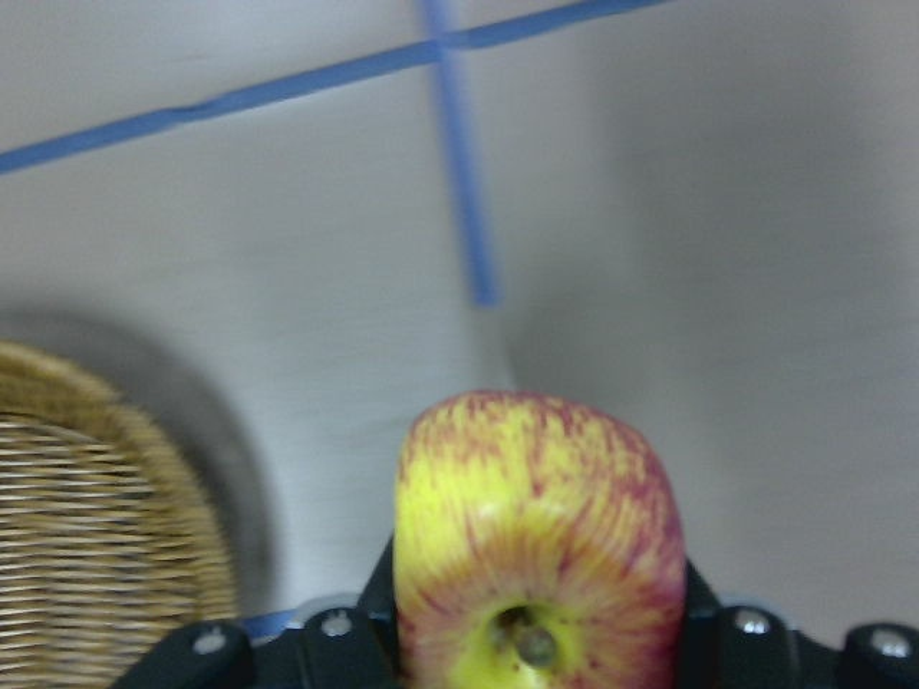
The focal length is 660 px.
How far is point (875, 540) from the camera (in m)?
0.29
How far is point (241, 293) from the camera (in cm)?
28.9
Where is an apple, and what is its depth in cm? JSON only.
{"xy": [540, 553], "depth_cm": 11.0}
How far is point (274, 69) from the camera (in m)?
0.29
